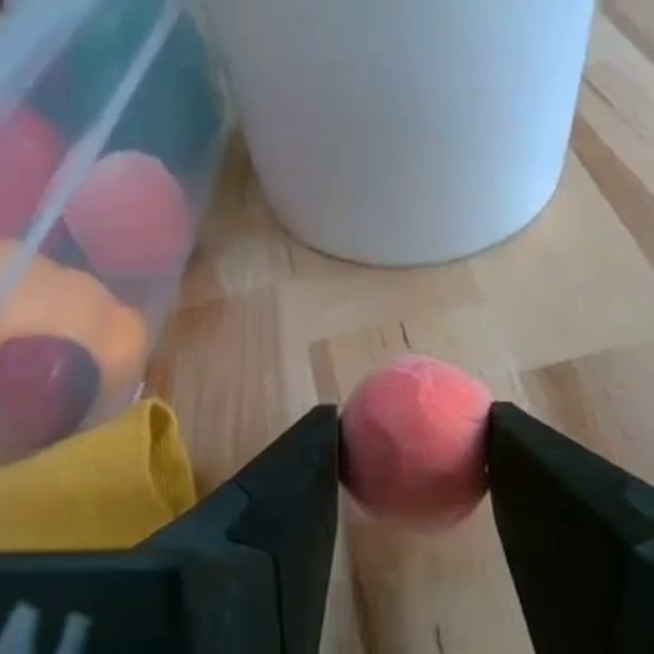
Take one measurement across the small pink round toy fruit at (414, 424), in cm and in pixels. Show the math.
Real size ~ 2.9 cm
Edges: (408, 525), (419, 356)
Size in pixels = sqrt((419 - 408)**2 + (525 - 356)**2) = 169 px
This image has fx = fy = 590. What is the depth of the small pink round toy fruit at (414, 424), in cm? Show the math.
Depth = focal length * real size / size in pixels = 590 * 2.9 / 169 = 10.1 cm
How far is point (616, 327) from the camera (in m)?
0.141
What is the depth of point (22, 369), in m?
0.104
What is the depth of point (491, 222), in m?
0.153
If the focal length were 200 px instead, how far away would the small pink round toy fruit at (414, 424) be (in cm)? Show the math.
Depth = focal length * real size / size in pixels = 200 * 2.9 / 169 = 3.4 cm
